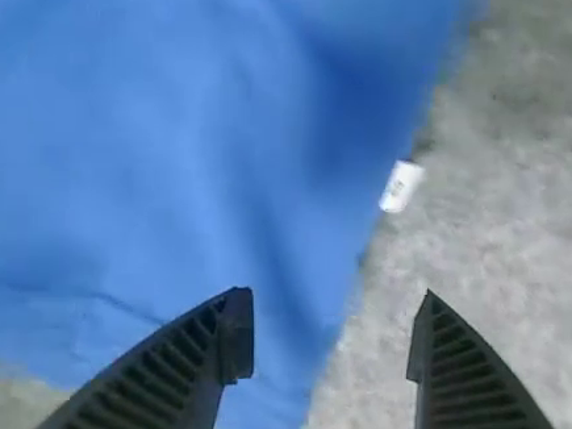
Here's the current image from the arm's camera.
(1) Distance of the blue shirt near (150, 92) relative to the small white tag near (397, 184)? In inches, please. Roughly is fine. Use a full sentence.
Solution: The distance from the small white tag near (397, 184) to the blue shirt near (150, 92) is 3 in.
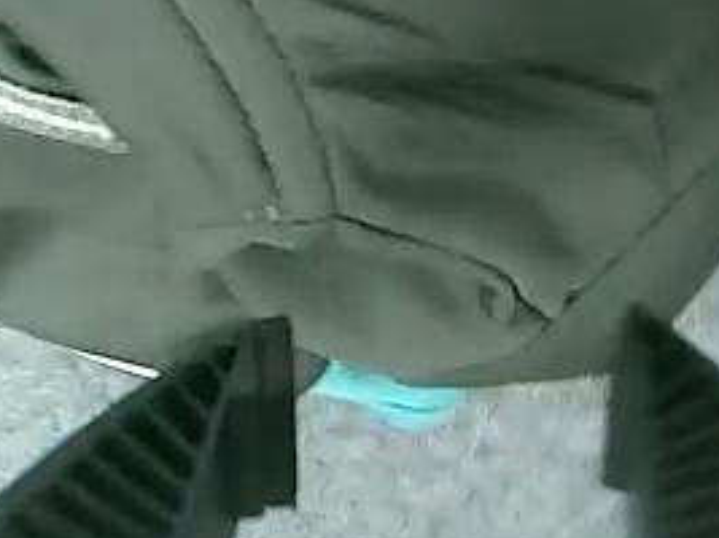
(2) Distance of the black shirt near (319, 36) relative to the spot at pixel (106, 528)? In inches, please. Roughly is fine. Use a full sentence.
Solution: The distance from the spot at pixel (106, 528) to the black shirt near (319, 36) is 3 in.
